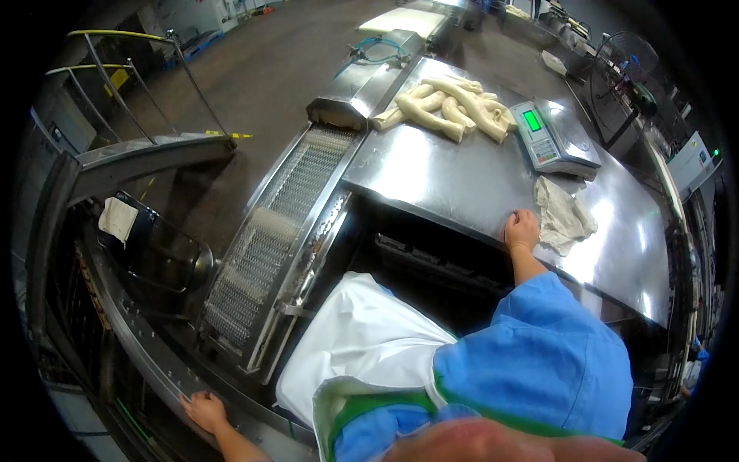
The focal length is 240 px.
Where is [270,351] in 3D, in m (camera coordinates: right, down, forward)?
(-0.267, 0.326, 0.541)

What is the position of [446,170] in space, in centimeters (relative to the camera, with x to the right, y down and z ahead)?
(20.9, -16.4, 60.3)

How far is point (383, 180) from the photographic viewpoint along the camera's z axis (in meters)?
0.601

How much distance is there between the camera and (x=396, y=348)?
1.460 ft

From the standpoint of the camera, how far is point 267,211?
1.916 feet

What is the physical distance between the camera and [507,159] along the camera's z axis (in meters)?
0.619

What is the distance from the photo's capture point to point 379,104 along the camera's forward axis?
0.651m

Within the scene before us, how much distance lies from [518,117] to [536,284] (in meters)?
0.661

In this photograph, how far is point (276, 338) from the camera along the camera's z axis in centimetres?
55.1

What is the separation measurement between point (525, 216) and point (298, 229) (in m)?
0.569

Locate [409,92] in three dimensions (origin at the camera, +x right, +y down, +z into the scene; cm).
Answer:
(13.1, -44.8, 66.2)

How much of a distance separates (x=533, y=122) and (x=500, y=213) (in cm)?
40.0

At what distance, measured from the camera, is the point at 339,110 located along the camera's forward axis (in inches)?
24.58

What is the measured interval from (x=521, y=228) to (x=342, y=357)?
541mm

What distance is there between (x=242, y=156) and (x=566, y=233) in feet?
6.677

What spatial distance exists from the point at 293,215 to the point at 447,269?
48.7 centimetres

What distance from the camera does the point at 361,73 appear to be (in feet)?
2.085

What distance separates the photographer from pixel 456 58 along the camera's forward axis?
183.4cm
